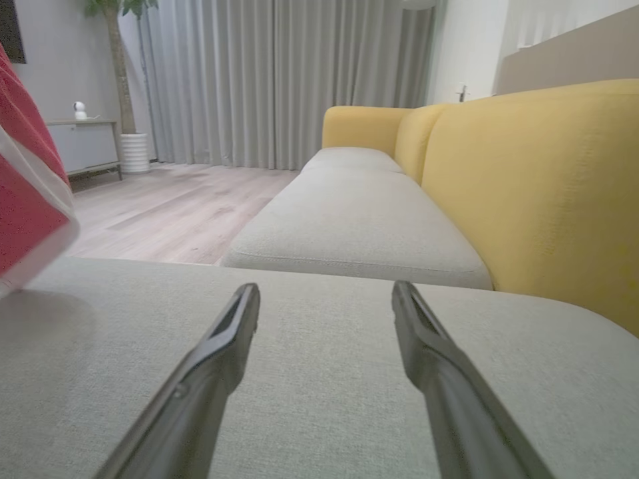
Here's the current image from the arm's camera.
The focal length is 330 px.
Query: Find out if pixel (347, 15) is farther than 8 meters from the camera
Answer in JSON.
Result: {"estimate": false}
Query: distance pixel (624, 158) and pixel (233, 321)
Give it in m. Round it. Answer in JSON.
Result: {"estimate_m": 0.6}
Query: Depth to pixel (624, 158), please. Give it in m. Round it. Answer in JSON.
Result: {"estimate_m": 0.5}
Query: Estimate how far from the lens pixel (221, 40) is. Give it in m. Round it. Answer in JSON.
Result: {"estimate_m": 3.5}
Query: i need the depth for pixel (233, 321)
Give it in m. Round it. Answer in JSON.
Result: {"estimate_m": 0.1}
